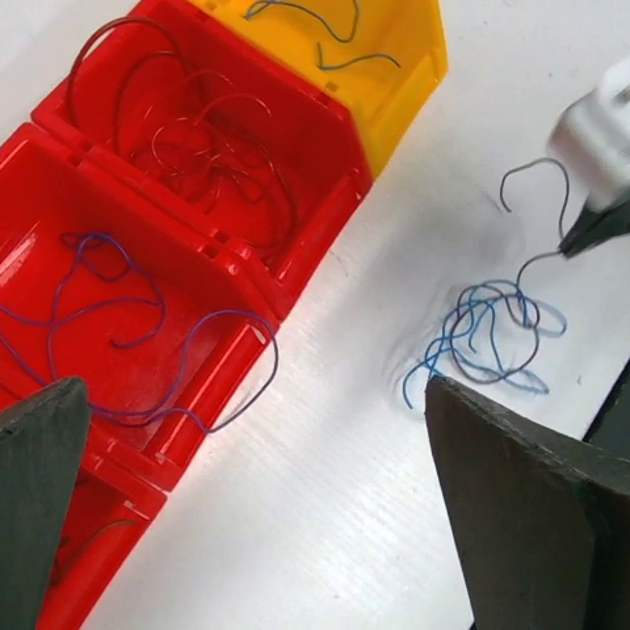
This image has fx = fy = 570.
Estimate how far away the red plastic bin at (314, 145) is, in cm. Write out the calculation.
Physical size: about 18.1 cm
Edge pixels: (101, 43), (338, 233)
Size in pixels = sqrt((338 - 101)^2 + (233 - 43)^2) = 304 px
Depth = focal length * physical size / size in pixels = 570 * 18.1 / 304 = 33.9 cm
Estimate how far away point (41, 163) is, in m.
0.319
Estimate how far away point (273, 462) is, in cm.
36.7
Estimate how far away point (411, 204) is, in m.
0.431
